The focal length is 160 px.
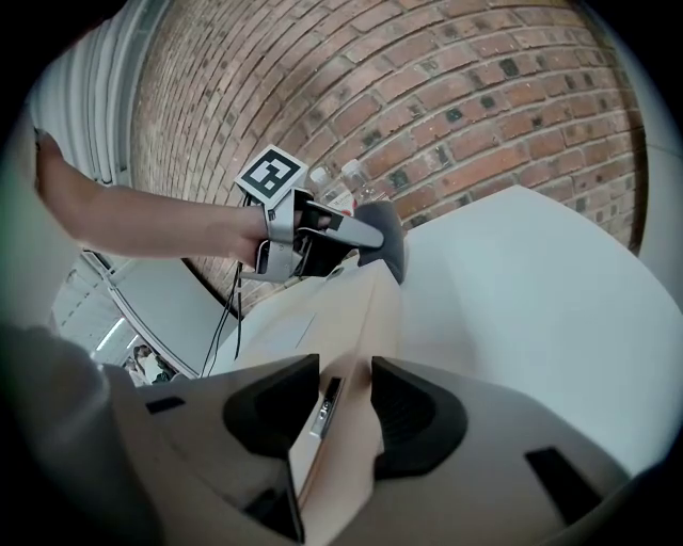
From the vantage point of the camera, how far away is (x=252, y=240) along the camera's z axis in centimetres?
17.5

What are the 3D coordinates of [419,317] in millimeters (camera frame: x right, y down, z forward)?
(87, 46, 171)

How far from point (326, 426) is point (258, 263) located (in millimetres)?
177

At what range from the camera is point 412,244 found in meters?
0.304

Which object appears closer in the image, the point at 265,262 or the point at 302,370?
the point at 302,370

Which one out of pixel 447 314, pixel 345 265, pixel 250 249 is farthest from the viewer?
pixel 345 265

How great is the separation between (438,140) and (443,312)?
1.126 ft

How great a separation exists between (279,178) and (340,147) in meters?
0.262

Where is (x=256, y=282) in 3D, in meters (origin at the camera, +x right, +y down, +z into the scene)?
(-0.458, 0.027, 0.785)

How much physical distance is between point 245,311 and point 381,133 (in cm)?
128.9

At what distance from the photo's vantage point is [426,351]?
5.35 inches

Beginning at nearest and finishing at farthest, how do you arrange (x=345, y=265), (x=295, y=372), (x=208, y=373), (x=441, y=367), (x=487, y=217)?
(x=295, y=372) → (x=441, y=367) → (x=487, y=217) → (x=345, y=265) → (x=208, y=373)

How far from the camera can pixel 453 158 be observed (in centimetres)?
25.4

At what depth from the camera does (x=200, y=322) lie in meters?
0.878

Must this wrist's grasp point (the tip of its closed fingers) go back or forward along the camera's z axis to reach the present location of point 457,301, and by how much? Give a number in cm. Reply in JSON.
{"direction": "forward", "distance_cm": 4.6}

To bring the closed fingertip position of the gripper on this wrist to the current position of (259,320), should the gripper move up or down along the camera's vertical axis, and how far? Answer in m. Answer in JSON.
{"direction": "down", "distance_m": 0.122}

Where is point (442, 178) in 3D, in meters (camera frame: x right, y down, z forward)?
(0.215, -0.215, 0.288)

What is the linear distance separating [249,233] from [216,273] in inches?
41.92

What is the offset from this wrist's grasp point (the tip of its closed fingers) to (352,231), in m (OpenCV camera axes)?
(0.017, -0.106, 0.079)

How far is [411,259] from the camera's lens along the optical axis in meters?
0.268

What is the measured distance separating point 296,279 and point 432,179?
0.578 m

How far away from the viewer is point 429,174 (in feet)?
0.962

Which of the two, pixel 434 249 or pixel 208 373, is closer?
pixel 434 249

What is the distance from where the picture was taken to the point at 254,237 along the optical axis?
6.75 inches

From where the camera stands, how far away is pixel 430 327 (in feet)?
0.498

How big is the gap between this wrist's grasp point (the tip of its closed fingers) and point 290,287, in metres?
0.604
